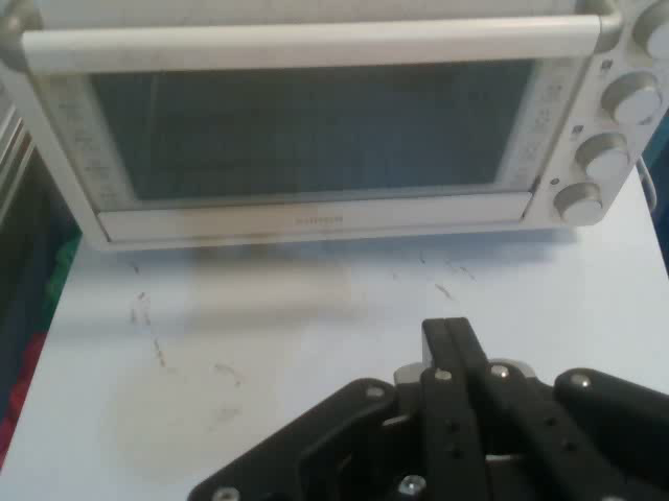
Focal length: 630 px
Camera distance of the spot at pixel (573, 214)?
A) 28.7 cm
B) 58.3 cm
B
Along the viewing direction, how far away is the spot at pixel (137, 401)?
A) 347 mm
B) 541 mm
B
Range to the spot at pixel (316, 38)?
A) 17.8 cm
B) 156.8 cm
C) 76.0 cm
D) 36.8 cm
D
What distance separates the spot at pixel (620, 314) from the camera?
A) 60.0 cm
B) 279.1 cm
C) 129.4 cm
A
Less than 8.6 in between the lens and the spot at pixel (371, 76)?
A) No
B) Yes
A
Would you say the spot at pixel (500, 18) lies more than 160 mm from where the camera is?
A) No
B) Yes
B
